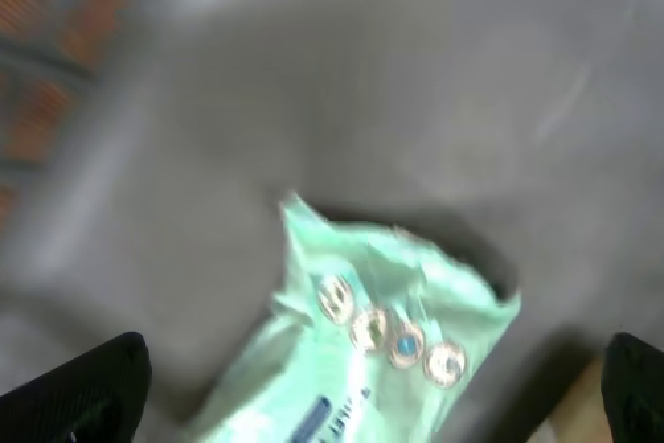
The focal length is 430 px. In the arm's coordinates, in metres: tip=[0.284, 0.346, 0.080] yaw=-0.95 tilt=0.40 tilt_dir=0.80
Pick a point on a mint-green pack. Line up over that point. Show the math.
Mint-green pack: at (381, 351)
Spot straight below the gripper: (376, 307)
Gap right in the image: about 0.002 m
Gap up in the image: about -0.014 m
Image right, in the arm's axes = (cos(yaw), sin(yaw)) = (cos(-0.95), sin(-0.95)) = (0.582, -0.813)
Image up, in the arm's axes = (-sin(yaw), cos(yaw)) = (0.813, 0.582)
Move = gap right * image right + gap up * image up = 0.002 * (0.582, -0.813) + (-0.014) * (0.813, 0.582) = (-0.010, -0.010) m
Target = tip + move = (0.284, 0.346) + (-0.010, -0.010) = (0.274, 0.336) m
Distance to move = sqrt((-0.010)^2 + (-0.010)^2) = 0.014 m
Already lined up (within 0.02 m)? 0.014 < 0.02, so yes
